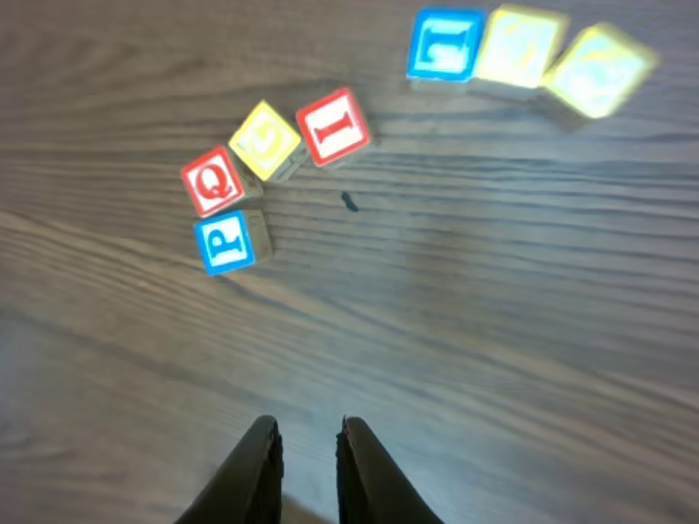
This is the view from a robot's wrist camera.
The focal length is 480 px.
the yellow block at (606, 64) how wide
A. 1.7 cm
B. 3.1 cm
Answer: B
